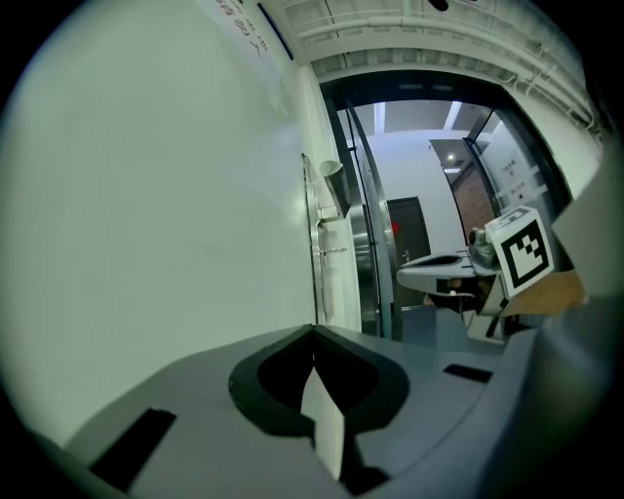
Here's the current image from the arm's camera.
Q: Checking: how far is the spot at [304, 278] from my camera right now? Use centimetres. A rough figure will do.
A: Approximately 20 centimetres.
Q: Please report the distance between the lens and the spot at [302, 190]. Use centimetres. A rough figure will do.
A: It's roughly 24 centimetres from the lens.
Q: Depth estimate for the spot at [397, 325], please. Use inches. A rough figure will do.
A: Roughly 21 inches.
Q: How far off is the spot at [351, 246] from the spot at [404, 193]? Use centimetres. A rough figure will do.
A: Just about 333 centimetres.
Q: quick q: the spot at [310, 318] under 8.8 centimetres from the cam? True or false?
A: False
